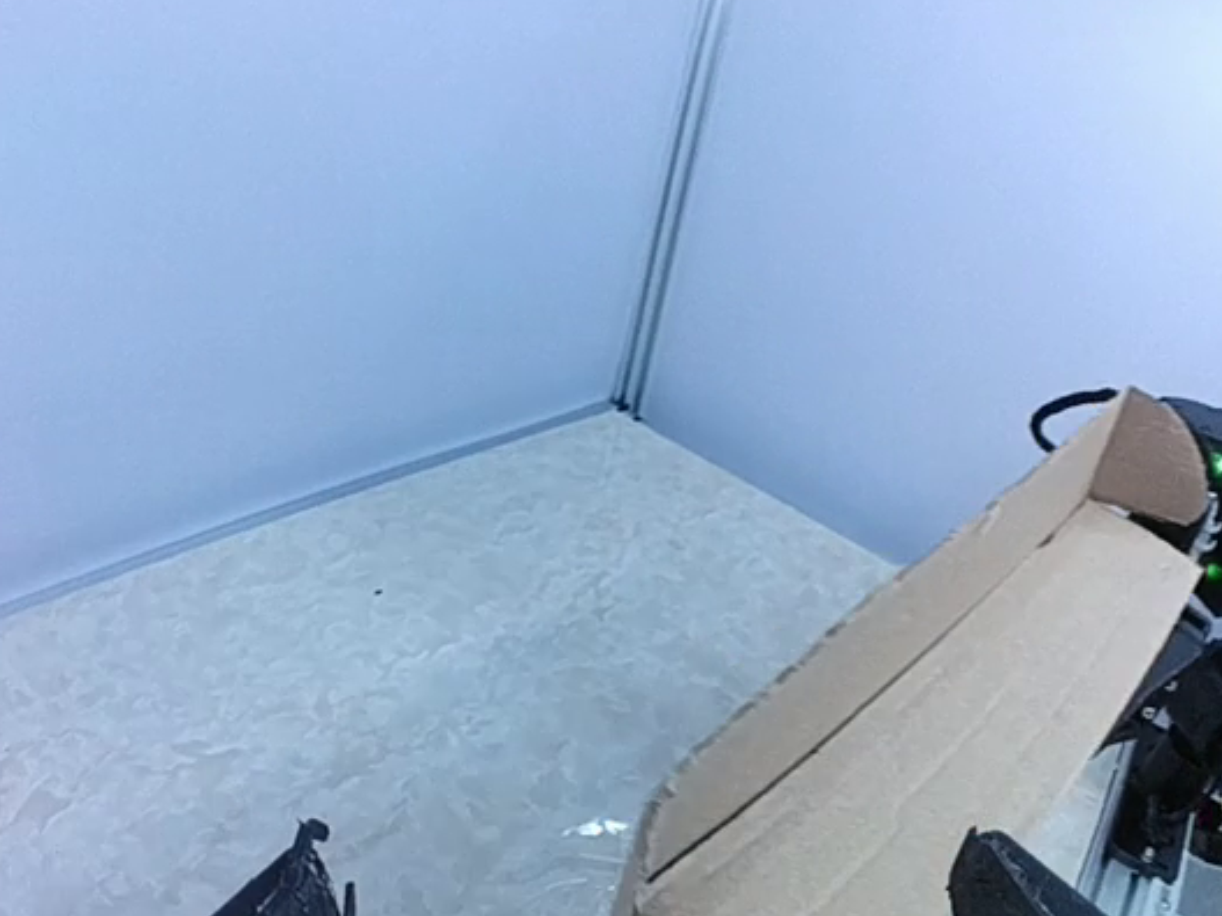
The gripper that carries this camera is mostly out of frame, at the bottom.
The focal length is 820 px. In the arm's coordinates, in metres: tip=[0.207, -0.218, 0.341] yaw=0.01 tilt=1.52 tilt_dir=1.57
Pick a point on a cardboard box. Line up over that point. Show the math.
Cardboard box: pixel (780, 912)
Spot straight below the gripper: below the picture
Error right in the picture ≈ 0.044 m
Error up in the picture ≈ 0.039 m
Picture right, in the arm's axes = (cos(yaw), sin(yaw)) = (cos(0.01), sin(0.01)) = (1.000, 0.010)
Picture up, in the arm's axes = (-sin(yaw), cos(yaw)) = (-0.010, 1.000)
Move = error right · picture right + error up · picture up = 0.044 · (1.000, 0.010) + 0.039 · (-0.010, 1.000) = (0.044, 0.039) m
Target = tip + move = (0.207, -0.218) + (0.044, 0.039) = (0.251, -0.179) m
Distance to move = √(0.044² + 0.039²) = 0.059 m
Lined up to begin with (within 0.02 m)? 0.059 ≥ 0.02, so no
